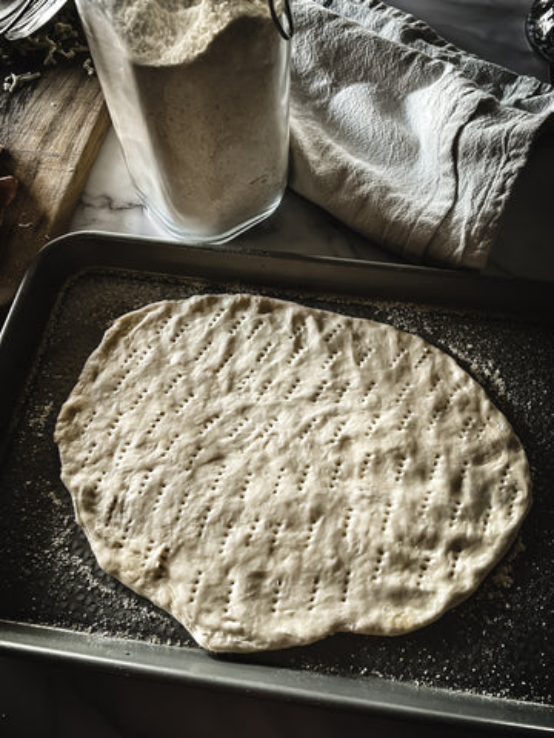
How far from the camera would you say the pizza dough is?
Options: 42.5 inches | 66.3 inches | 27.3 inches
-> 27.3 inches
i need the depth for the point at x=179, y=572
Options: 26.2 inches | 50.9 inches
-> 26.2 inches
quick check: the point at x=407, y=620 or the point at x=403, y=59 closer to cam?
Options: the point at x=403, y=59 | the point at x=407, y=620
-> the point at x=407, y=620
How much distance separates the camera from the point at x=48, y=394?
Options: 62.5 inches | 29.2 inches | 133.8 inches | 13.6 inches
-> 29.2 inches
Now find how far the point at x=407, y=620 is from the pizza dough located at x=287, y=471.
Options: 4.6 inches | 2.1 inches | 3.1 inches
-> 4.6 inches
